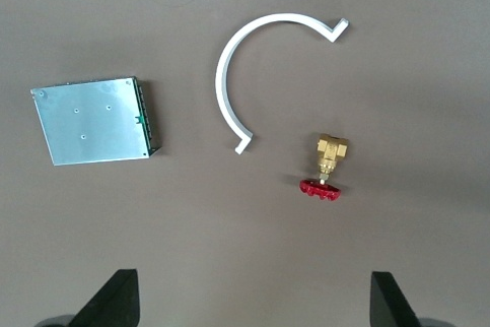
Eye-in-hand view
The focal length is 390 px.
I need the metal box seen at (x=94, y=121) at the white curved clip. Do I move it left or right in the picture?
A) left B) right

B) right

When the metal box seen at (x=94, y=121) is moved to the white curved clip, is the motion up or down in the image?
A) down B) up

B) up

